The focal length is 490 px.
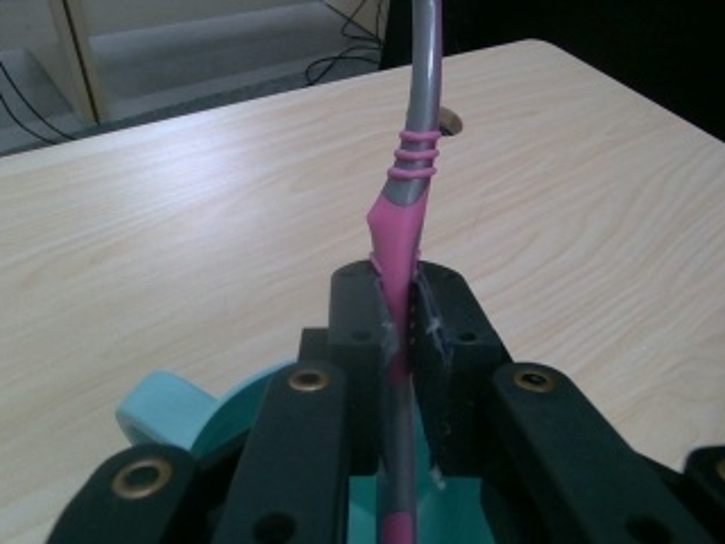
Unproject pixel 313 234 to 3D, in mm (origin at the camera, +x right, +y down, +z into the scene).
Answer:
(-31, -23, 310)

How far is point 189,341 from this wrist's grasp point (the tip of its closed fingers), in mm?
165

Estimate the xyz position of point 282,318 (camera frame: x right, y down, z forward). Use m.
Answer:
(-0.044, 0.025, 0.265)

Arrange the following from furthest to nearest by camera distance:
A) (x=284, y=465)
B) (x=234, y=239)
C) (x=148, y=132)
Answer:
(x=148, y=132), (x=234, y=239), (x=284, y=465)

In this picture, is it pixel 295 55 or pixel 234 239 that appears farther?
pixel 295 55

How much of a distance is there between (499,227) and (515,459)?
29.4 cm

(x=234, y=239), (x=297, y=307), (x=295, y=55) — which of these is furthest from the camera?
(x=295, y=55)

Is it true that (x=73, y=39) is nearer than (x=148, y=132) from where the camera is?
No

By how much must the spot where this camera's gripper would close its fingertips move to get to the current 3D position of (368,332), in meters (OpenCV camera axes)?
(-0.005, 0.002, -0.032)

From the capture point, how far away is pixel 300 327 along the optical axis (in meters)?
0.263

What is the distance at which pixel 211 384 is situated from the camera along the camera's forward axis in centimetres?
23.4

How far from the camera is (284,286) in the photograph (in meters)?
0.279

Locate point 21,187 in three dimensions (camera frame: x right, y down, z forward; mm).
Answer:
(-210, -52, 294)

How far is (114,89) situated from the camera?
60.05 inches

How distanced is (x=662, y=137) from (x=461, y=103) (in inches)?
7.75

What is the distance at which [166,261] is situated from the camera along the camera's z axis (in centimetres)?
27.7

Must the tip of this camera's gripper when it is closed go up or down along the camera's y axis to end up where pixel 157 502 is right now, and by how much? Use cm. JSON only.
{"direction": "down", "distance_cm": 1.7}

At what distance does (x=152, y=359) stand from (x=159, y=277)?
0.052 metres

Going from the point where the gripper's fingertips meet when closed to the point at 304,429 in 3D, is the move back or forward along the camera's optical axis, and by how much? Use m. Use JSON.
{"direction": "back", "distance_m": 0.052}

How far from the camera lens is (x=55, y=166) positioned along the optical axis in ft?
1.020

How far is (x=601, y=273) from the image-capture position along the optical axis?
33.1 centimetres

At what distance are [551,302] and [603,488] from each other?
268 millimetres

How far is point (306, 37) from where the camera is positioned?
197.6cm

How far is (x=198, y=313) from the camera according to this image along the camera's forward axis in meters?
0.257

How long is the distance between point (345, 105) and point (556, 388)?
1.252ft

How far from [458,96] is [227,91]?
137.9 cm

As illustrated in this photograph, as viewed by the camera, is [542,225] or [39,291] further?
[542,225]
